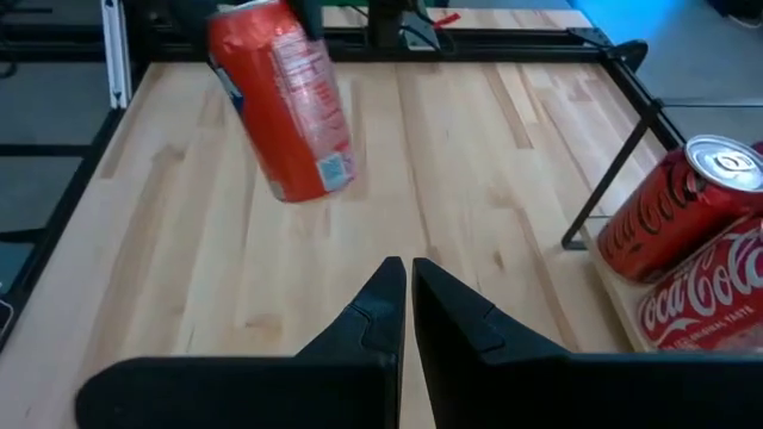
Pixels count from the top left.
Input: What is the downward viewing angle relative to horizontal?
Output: 52°
